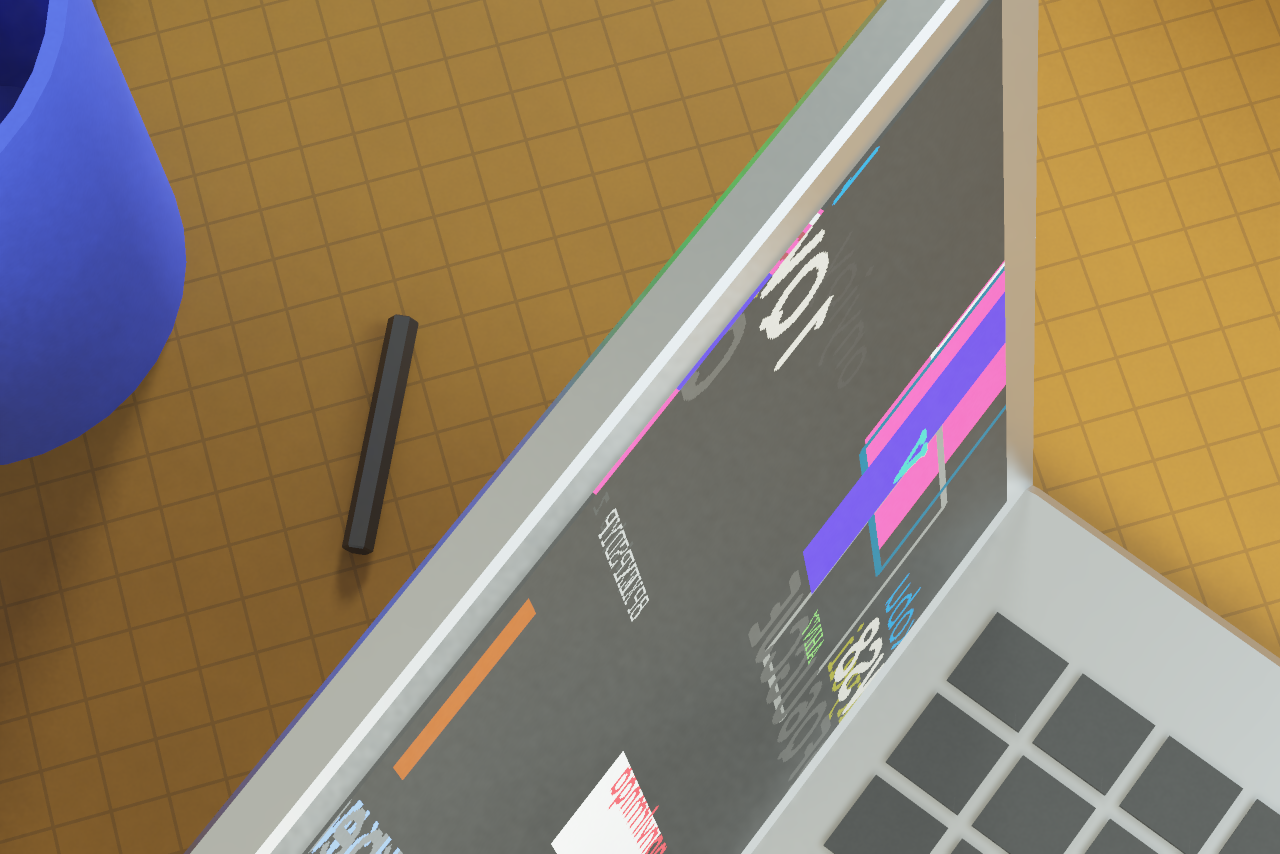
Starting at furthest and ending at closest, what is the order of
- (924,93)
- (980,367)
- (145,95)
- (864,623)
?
(145,95) > (864,623) > (980,367) > (924,93)

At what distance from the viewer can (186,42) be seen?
0.555 metres

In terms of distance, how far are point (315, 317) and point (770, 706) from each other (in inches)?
5.59

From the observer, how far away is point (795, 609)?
424mm

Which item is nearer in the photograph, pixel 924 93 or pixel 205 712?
pixel 924 93

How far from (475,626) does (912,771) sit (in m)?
0.194

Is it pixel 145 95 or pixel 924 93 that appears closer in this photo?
pixel 924 93

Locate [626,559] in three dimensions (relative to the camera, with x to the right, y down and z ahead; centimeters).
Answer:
(-0.2, 1.7, 34.6)

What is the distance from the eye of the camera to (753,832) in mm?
481

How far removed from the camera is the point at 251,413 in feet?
1.739

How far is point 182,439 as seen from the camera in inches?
20.80

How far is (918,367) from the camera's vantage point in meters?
0.407

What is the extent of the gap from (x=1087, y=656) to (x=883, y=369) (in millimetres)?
129

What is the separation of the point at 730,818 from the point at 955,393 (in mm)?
85

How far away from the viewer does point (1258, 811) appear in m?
0.492

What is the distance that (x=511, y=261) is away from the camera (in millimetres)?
540

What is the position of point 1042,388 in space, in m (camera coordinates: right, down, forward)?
(0.078, -0.007, 0.531)

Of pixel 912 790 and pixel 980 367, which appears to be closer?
pixel 980 367

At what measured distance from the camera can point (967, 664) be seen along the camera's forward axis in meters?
0.500

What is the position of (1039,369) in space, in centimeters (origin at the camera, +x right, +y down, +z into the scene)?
(7.8, -1.1, 53.2)

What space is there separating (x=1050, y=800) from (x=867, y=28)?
201 mm

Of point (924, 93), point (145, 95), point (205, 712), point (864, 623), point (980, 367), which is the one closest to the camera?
point (924, 93)

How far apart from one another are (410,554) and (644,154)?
9.4cm
